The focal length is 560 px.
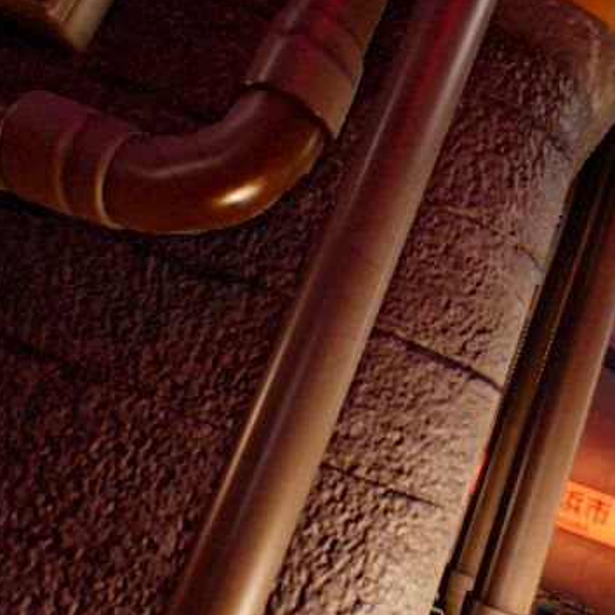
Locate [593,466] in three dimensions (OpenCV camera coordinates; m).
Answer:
(9.59, 5.35, 16.96)

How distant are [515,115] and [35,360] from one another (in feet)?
5.00

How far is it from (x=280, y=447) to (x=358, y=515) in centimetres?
42

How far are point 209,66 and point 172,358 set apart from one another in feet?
2.88

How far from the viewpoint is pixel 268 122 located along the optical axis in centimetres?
135

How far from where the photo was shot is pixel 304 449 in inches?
45.2

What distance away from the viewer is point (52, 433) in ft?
5.05

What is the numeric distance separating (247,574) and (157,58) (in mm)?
1473

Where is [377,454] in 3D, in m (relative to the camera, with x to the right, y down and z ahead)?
(0.19, 0.39, 1.45)

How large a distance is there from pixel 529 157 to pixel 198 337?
1111 millimetres

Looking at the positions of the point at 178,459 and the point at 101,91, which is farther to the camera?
the point at 101,91

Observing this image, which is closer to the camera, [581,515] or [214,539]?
[214,539]

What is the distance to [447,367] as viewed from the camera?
151 cm

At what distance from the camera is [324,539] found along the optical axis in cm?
140

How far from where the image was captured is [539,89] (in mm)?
1704

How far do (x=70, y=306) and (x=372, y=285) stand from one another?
0.86 metres

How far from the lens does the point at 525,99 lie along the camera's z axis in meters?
1.69

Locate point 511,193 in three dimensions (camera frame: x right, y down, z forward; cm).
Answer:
(62, -34, 163)

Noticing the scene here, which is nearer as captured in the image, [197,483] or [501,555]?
[197,483]

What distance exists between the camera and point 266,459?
3.71 feet

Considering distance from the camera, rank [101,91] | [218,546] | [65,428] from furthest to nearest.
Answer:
[101,91] → [65,428] → [218,546]

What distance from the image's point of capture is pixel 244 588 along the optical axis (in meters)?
1.08

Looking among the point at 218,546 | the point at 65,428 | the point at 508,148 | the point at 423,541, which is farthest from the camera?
the point at 508,148
